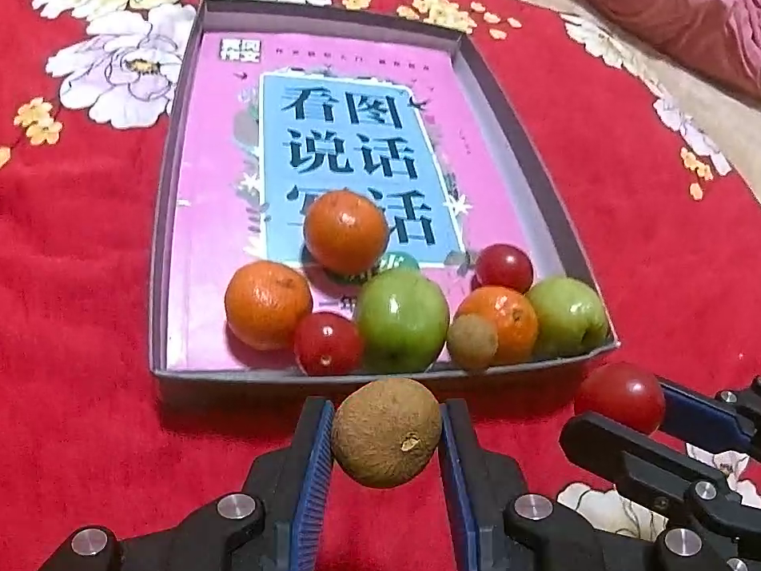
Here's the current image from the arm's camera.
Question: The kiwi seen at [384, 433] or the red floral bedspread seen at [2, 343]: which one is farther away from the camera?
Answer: the red floral bedspread

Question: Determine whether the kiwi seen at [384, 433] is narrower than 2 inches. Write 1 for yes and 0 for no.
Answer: 1

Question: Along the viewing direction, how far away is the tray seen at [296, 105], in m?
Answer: 0.317 metres

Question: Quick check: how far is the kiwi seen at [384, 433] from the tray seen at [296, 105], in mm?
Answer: 270 millimetres

